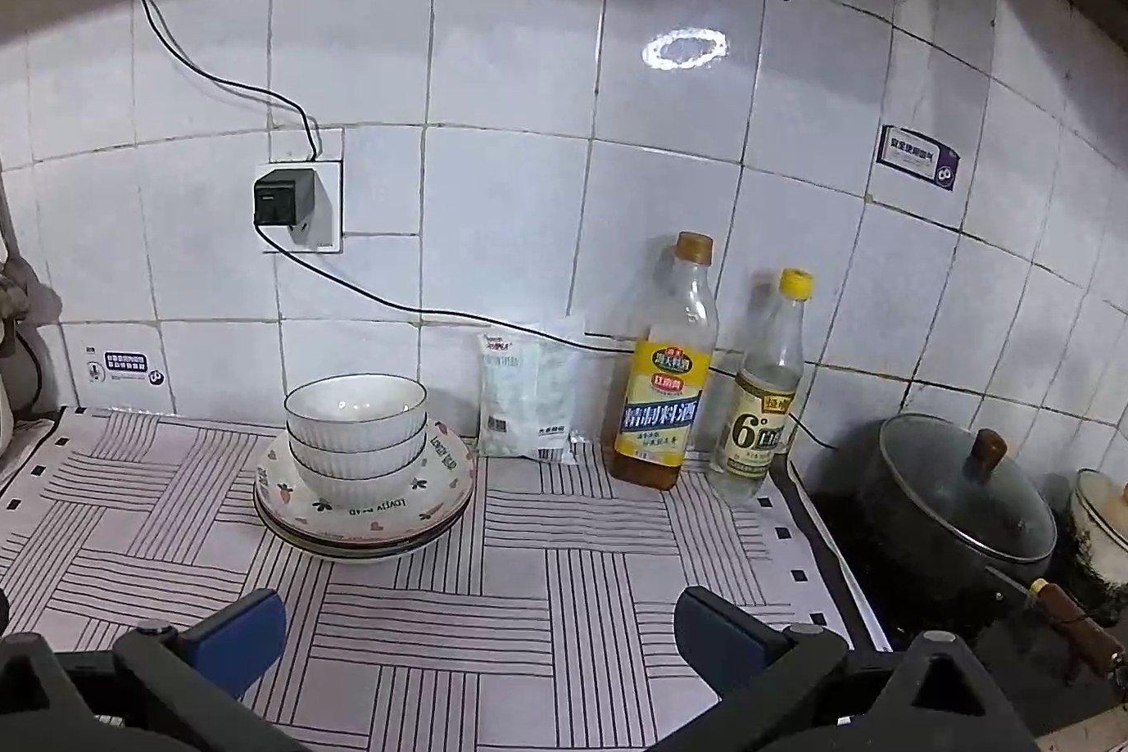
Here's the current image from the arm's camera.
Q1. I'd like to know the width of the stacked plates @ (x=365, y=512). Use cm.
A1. 18.9

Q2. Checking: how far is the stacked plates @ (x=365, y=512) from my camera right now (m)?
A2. 0.472

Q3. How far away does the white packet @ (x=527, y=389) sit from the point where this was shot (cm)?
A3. 57.2

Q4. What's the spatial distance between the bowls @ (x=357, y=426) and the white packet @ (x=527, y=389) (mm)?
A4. 198

